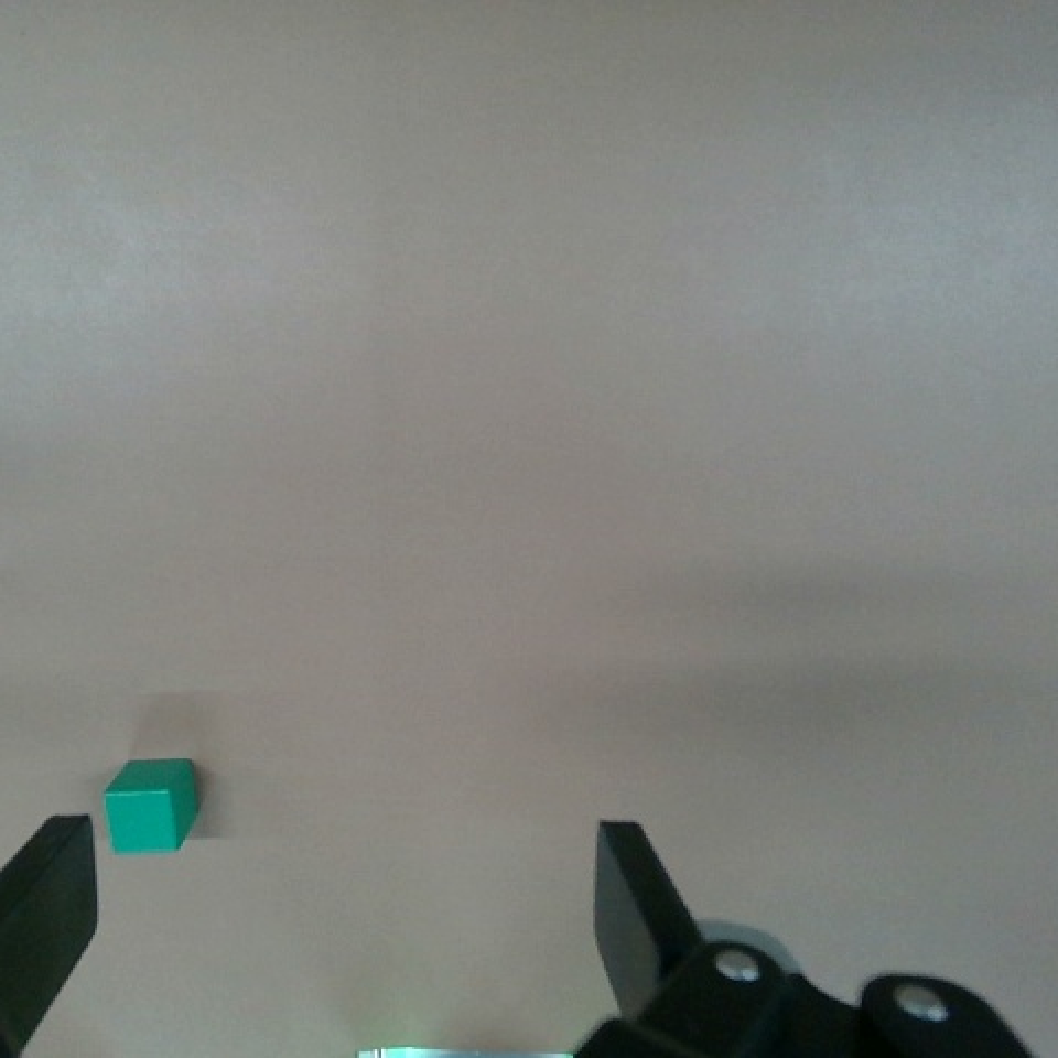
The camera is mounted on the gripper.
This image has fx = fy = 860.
Find the true width of the blue block. (in cm) Return JSON.
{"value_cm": 6.4}
Work out how far the blue block is from the camera's viewpoint. (in cm) Return JSON.
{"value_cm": 59.8}
